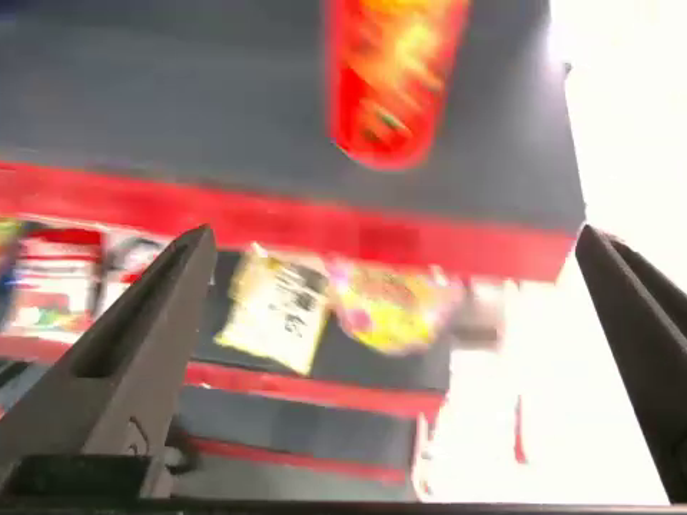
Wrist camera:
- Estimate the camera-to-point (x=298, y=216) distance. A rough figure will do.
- Approx. 29 cm
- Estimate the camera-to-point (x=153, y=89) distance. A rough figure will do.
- Approx. 34 cm
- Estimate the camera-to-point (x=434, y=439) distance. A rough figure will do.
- Approx. 99 cm
